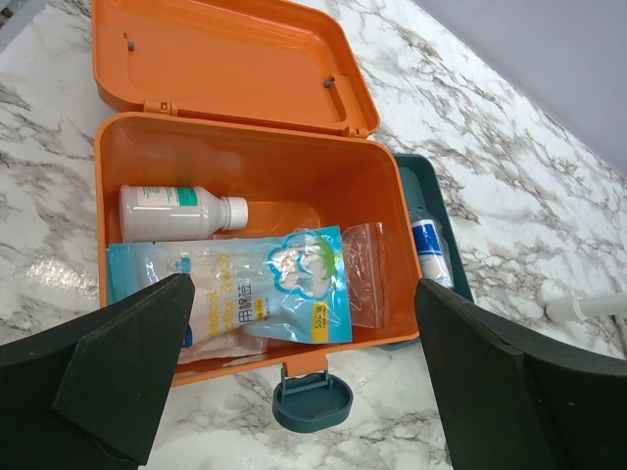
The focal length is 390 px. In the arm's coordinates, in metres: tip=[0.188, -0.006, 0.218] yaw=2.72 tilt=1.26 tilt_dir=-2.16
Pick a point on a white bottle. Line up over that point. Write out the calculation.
White bottle: pixel (155, 214)
Where the gripper would land: (209, 328)
Offset right in the picture ≈ -0.046 m
Offset up in the picture ≈ 0.083 m
Picture right, in the arm's axes = (cos(yaw), sin(yaw)) = (cos(2.72), sin(2.72)) = (-0.912, 0.409)
Picture up, in the arm's axes = (-sin(yaw), cos(yaw)) = (-0.409, -0.912)
Move = offset right × picture right + offset up × picture up = -0.046 × (-0.912, 0.409) + 0.083 × (-0.409, -0.912) = (0.008, -0.095) m
Goal = tip + move = (0.188, -0.006) + (0.008, -0.095) = (0.196, -0.101) m
Length of the move = √(0.008² + (-0.095)²) = 0.095 m
Lined up already (within 0.02 m)? 0.095 ≥ 0.02, so no
